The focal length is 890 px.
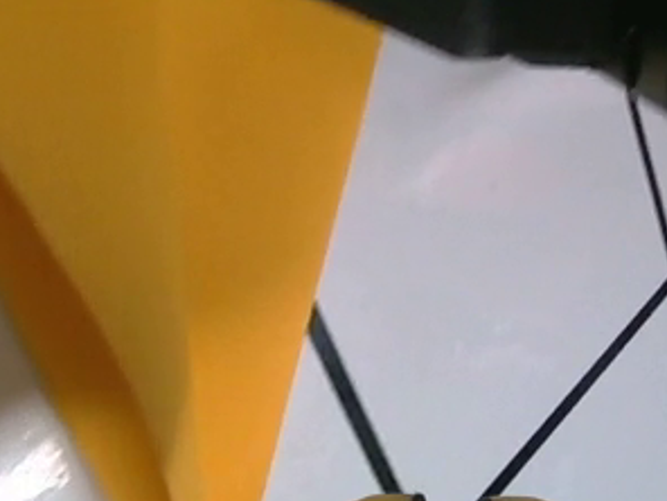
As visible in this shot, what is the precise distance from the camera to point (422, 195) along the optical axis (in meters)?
0.160

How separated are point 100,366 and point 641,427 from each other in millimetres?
144

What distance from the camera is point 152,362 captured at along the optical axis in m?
0.126

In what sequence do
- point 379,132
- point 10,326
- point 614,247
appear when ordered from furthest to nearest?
point 614,247 → point 379,132 → point 10,326

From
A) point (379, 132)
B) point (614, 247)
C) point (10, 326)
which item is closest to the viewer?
point (10, 326)

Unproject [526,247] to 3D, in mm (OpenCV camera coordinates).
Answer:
(40, -1, 181)

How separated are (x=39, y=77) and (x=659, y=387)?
0.168 meters

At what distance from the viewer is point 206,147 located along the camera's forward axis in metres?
0.131

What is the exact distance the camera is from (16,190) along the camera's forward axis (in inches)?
4.46

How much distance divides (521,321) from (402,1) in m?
0.114

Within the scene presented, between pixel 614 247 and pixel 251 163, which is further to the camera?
pixel 614 247

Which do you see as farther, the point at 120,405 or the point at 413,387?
the point at 413,387

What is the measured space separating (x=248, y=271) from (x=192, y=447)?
1.04 inches

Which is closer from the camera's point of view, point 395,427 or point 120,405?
point 120,405

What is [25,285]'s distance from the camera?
11.7 centimetres

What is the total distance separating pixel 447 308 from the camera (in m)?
0.168

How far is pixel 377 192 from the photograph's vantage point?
15.4 centimetres

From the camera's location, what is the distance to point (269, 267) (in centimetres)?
14.0

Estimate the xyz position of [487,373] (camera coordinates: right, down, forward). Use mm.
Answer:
(31, 24, 176)

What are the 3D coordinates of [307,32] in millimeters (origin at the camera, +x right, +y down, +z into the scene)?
(-4, -34, 140)

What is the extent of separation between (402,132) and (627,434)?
4.12 inches

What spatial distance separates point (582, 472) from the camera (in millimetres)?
200

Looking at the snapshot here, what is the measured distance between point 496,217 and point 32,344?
9.1 centimetres
